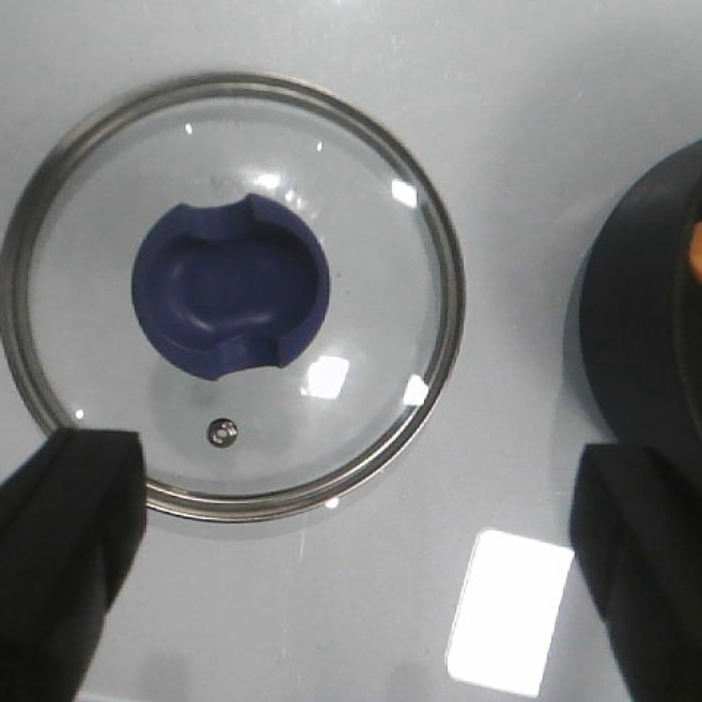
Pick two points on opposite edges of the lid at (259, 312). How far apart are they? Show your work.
Actual size ≈ 17.5 cm
Endpoints: (47, 159), (418, 426)
Apparent size = √((418 - 47)² + (426 - 159)²) = 457 px
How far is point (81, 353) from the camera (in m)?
0.274
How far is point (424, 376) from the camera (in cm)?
28.3
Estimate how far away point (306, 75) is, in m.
0.288
